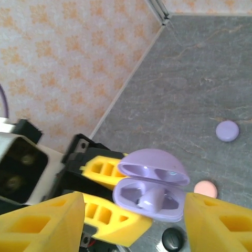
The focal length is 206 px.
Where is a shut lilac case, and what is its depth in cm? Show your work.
Position in the image: (227, 131)
Edge pixels: (219, 139), (235, 123)
Size in the image = sqrt((235 - 219)^2 + (139 - 123)^2) = 23 px
True size ≈ 5.0 cm
Distance = focal length * true size / size in the image = 206 * 5.0 / 23 = 44.8 cm
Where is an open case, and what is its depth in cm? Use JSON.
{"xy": [152, 196], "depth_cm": 12.5}
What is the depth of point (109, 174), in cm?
16.8
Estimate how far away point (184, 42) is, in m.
0.681
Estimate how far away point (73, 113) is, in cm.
77.6
